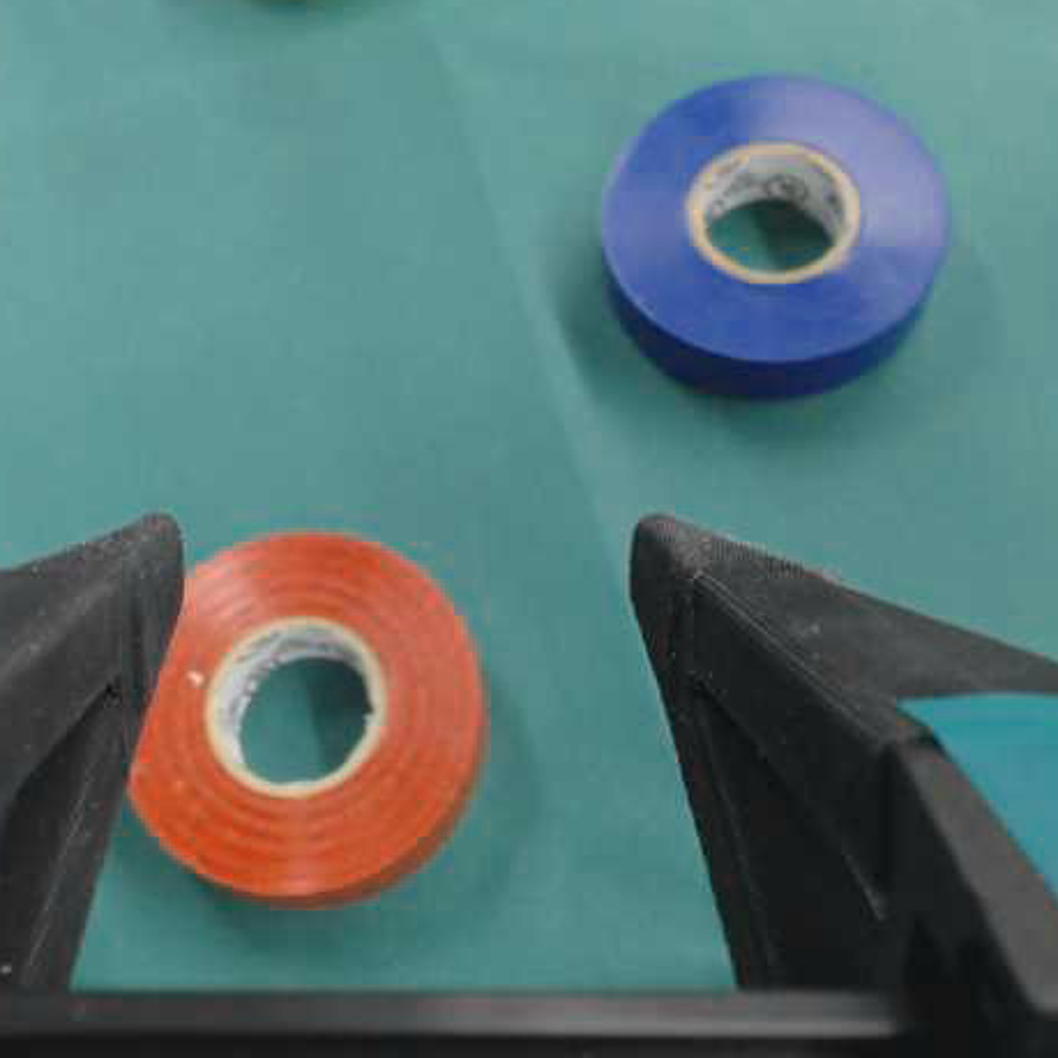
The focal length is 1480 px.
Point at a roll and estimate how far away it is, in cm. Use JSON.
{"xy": [337, 817], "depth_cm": 28.6}
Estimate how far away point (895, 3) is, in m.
0.372
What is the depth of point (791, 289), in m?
0.321
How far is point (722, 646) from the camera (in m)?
0.131
